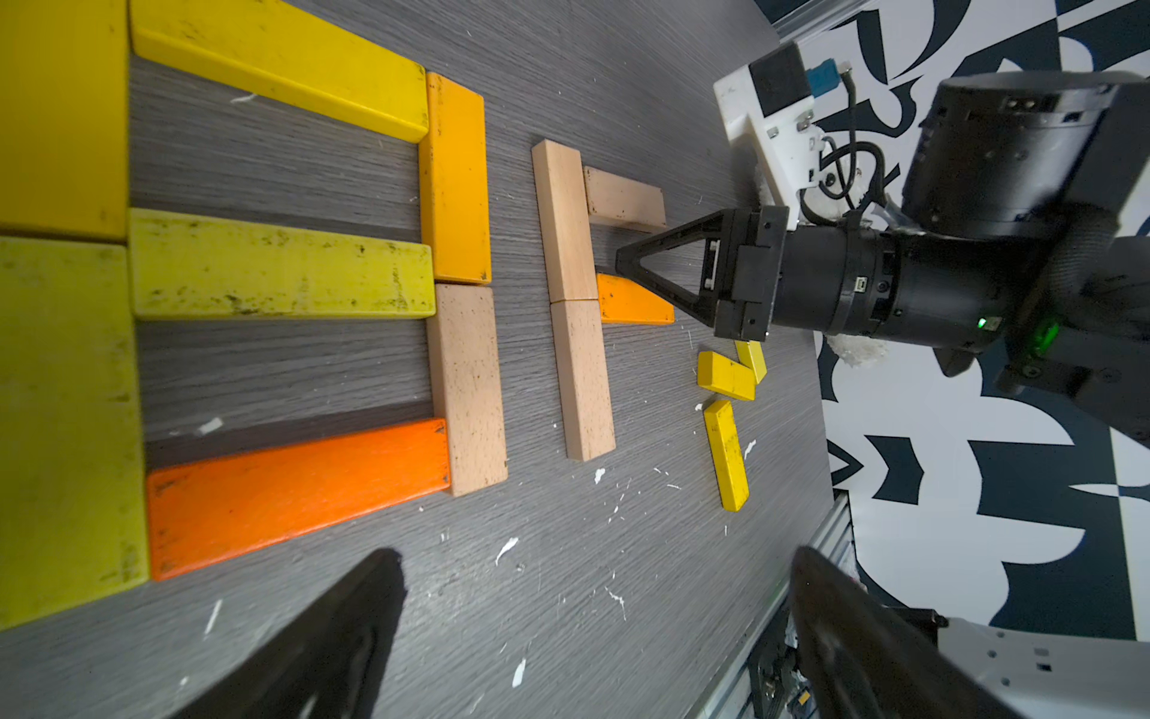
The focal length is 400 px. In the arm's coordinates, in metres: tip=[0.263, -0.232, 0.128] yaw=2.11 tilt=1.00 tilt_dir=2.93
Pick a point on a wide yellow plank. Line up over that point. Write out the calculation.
Wide yellow plank: pixel (213, 268)
Where the gripper would land: (393, 510)
Error right in the image ≈ -0.069 m
Error up in the image ≈ 0.078 m
Image right, in the arm's axes = (cos(yaw), sin(yaw)) = (cos(2.11), sin(2.11)) = (-0.513, 0.858)
Image up, in the arm's axes = (-sin(yaw), cos(yaw)) = (-0.858, -0.513)
Move = error right × image right + error up × image up = -0.069 × (-0.513, 0.858) + 0.078 × (-0.858, -0.513) = (-0.032, -0.099) m
Target = tip + move = (0.263, -0.232) + (-0.032, -0.099) = (0.231, -0.331) m
Length of the move = √((-0.032)² + (-0.099)²) = 0.104 m
Already lined up (within 0.02 m)? 0.104 ≥ 0.02, so no
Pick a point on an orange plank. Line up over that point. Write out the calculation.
Orange plank: pixel (229, 505)
Where the gripper would land: (393, 510)
Error right in the image ≈ -0.056 m
Error up in the image ≈ 0.010 m
Image right, in the arm's axes = (cos(yaw), sin(yaw)) = (cos(2.11), sin(2.11)) = (-0.513, 0.858)
Image up, in the arm's axes = (-sin(yaw), cos(yaw)) = (-0.858, -0.513)
Move = error right × image right + error up × image up = -0.056 × (-0.513, 0.858) + 0.010 × (-0.858, -0.513) = (0.020, -0.053) m
Target = tip + move = (0.263, -0.232) + (0.020, -0.053) = (0.283, -0.285) m
Length of the move = √(0.020² + (-0.053)²) = 0.057 m
Already lined up (within 0.02 m)? 0.057 ≥ 0.02, so no
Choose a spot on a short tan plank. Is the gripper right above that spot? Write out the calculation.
Short tan plank: pixel (461, 328)
Where the gripper would land: (393, 510)
Error right in the image ≈ 0.018 m
Error up in the image ≈ 0.074 m
Image right, in the arm's axes = (cos(yaw), sin(yaw)) = (cos(2.11), sin(2.11)) = (-0.513, 0.858)
Image up, in the arm's axes = (-sin(yaw), cos(yaw)) = (-0.858, -0.513)
Move = error right × image right + error up × image up = 0.018 × (-0.513, 0.858) + 0.074 × (-0.858, -0.513) = (-0.073, -0.023) m
Target = tip + move = (0.263, -0.232) + (-0.073, -0.023) = (0.190, -0.255) m
Length of the move = √((-0.073)² + (-0.023)²) = 0.077 m
Lined up (within 0.02 m)? 0.077 ≥ 0.02, so no
